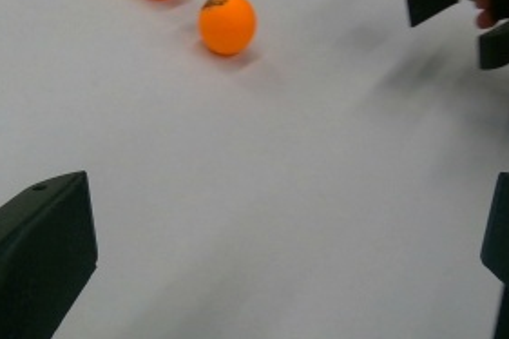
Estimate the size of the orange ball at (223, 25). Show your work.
True span ≈ 3.9 cm
Opposite edges: (205, 44), (247, 2)
Span in pixels = √((247 − 205)² + (44 − 2)²) = 59 px
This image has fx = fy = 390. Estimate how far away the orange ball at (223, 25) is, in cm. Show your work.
Distance = focal length × true span / span in pixels = 390 × 3.9 / 59 = 25.8 cm
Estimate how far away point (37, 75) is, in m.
0.230
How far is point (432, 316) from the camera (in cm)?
18.7
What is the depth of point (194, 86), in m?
0.254
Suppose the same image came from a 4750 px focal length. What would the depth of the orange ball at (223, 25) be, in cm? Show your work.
Distance = focal length × true span / span in pixels = 4750 × 3.9 / 59 = 314.0 cm
